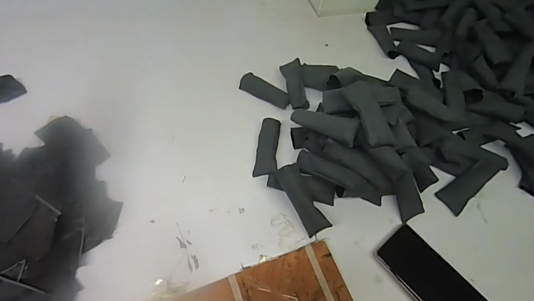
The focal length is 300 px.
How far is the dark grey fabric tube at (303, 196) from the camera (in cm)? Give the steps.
Endpoints: (283, 166), (320, 231)
Physical span ≈ 10.5 cm
Apparent span = √((320 − 283)² + (231 − 166)²) = 75 px
Distance from the camera = focal length × physical span ÷ apparent span = 300 × 10.5 ÷ 75 = 42.0 cm
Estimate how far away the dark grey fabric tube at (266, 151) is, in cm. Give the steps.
Endpoints: (273, 118), (264, 175)
Physical span ≈ 9.3 cm
Apparent span = √((273 − 264)² + (175 − 118)²) = 58 px
Distance from the camera = focal length × physical span ÷ apparent span = 300 × 9.3 ÷ 58 = 48.1 cm
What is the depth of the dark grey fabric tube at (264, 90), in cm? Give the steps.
Endpoints: (240, 78), (289, 102)
Physical span ≈ 10.1 cm
Apparent span = √((289 − 240)² + (102 − 78)²) = 55 px
Distance from the camera = focal length × physical span ÷ apparent span = 300 × 10.1 ÷ 55 = 55.1 cm
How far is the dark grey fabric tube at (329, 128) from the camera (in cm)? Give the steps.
Endpoints: (292, 113), (356, 133)
Physical span ≈ 10.0 cm
Apparent span = √((356 − 292)² + (133 − 113)²) = 67 px
Distance from the camera = focal length × physical span ÷ apparent span = 300 × 10.0 ÷ 67 = 44.8 cm
